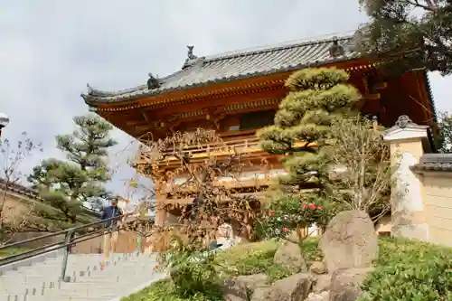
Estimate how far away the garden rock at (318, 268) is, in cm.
714.1
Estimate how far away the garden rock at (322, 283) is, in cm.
667.2
